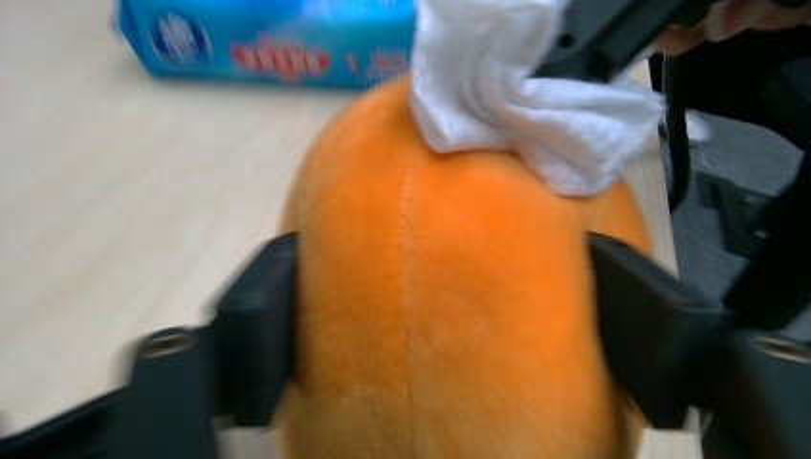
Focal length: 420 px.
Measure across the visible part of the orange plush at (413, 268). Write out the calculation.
Real size ≈ 5.7 cm
Endpoints: (302, 266), (592, 272)
Size in pixels = √((592 − 302)² + (272 − 266)²) = 290 px
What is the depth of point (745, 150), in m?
1.435
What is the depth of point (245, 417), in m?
0.068
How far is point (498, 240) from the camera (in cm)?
7.3
